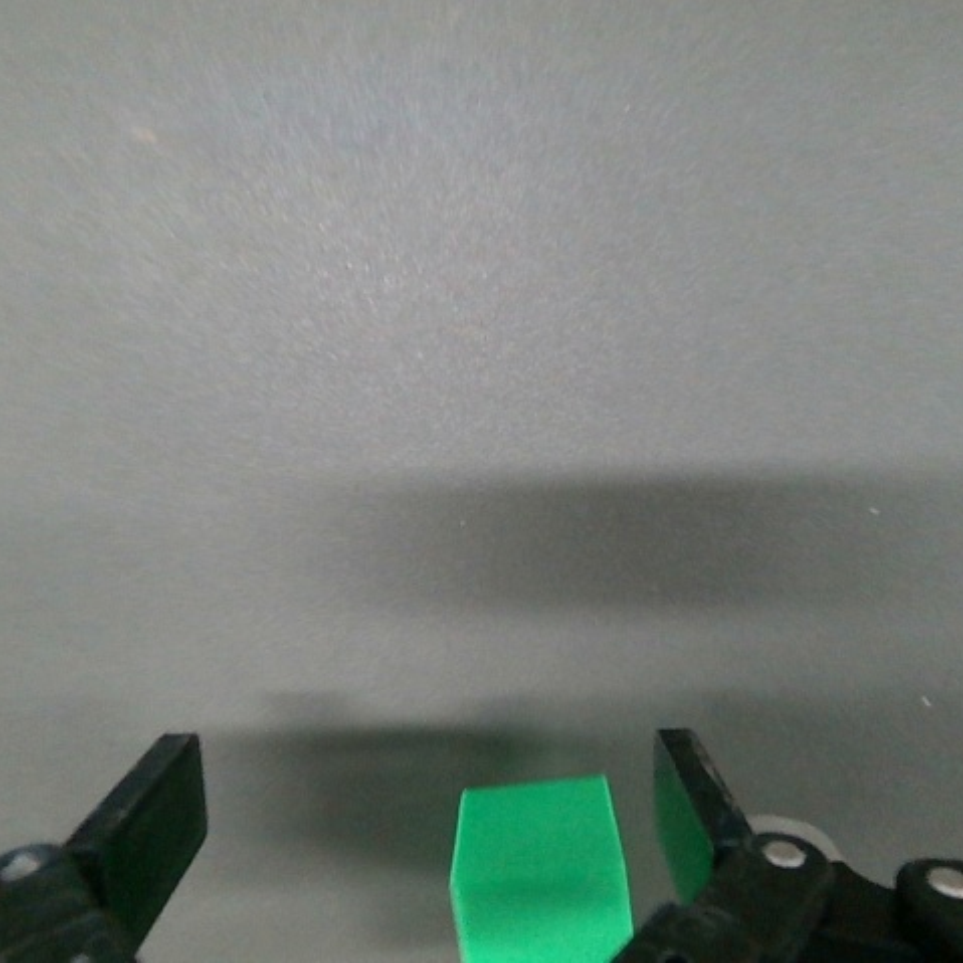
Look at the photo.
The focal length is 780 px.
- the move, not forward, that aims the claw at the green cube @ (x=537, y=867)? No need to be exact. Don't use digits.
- Right: two centimetres / down: one centimetre.
